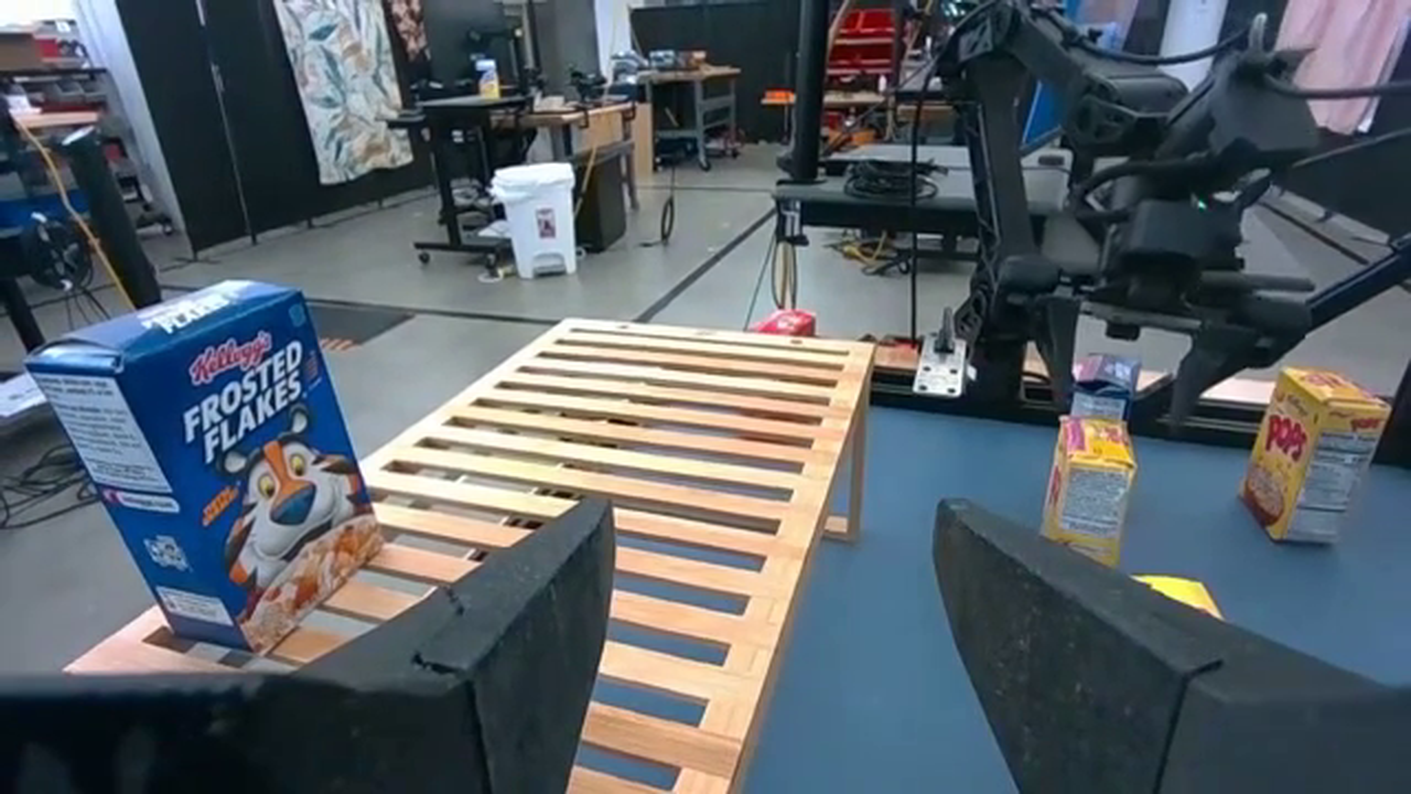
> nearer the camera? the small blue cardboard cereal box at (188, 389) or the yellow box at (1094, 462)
the small blue cardboard cereal box
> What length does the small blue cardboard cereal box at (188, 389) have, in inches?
4.9 inches
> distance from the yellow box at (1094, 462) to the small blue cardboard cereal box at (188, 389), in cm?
47.6 centimeters
